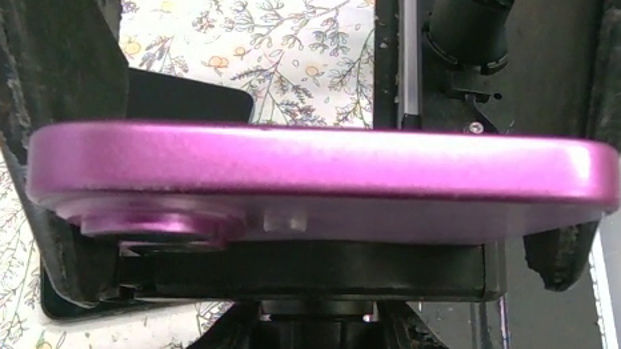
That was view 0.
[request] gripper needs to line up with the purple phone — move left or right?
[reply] Left.
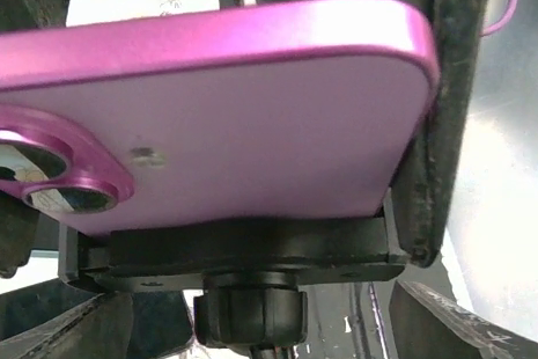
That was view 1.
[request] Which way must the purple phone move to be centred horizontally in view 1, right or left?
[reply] Right.
